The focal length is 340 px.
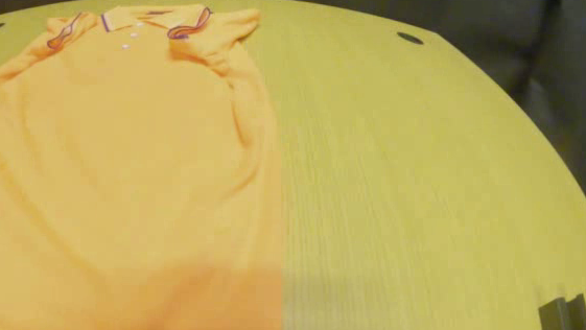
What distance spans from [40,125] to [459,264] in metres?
0.342

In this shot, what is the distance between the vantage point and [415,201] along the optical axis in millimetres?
236

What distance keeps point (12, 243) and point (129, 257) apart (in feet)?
0.248

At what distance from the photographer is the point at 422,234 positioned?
0.212m

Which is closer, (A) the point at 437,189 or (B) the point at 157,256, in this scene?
(B) the point at 157,256

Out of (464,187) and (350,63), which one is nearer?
(464,187)

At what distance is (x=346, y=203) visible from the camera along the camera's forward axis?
21.8 centimetres

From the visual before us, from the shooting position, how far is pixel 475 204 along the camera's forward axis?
0.252m

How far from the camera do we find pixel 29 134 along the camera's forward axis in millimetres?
208

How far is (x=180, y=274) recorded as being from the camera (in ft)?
0.504

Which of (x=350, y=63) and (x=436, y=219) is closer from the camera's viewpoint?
(x=436, y=219)

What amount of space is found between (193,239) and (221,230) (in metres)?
0.017

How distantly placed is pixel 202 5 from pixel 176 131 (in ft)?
1.219

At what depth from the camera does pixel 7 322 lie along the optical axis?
0.334ft

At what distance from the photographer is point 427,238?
210 millimetres

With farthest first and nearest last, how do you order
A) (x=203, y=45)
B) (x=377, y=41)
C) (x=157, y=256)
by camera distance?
(x=377, y=41) > (x=203, y=45) > (x=157, y=256)

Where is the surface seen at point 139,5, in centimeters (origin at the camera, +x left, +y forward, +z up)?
(25.7, 51.4, 35.5)

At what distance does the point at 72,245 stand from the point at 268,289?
4.42 inches

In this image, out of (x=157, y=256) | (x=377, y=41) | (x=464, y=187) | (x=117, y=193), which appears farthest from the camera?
(x=377, y=41)

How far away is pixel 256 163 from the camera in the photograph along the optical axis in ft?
0.750

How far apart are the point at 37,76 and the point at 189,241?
0.293 meters

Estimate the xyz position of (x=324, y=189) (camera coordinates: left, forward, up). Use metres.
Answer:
(-0.021, 0.223, -0.018)

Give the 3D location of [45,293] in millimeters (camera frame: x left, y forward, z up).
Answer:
(124, 122, -71)
